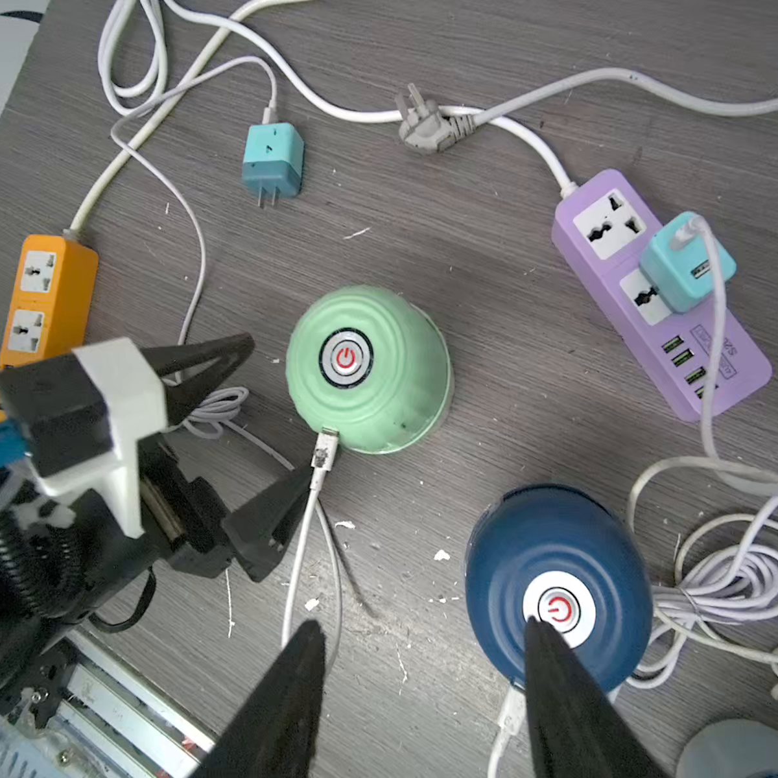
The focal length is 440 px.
My fingers vs the purple power strip at <604, 228>: how far apart, left to right in centimeters? A rough figure will do.
Answer: right: 11 centimetres
tool tip to the connector at <431, 131>, distance please
In centimeters, please. A rough figure will do.
Answer: 32 centimetres
Give me the in-plane correction for aiming the gripper at the teal adapter at <673, 266>. In centimeters, please. A rough figure will do.
Answer: right: 12 centimetres, then up: 4 centimetres
Given the gripper's current pointing direction, how far ahead of the fingertips is the teal adapter at <673, 266> in centimeters? A rough figure will do.
Answer: 17 centimetres
To center the gripper on the mint-green domed grinder at <371, 382>, go left or right?
Answer: left
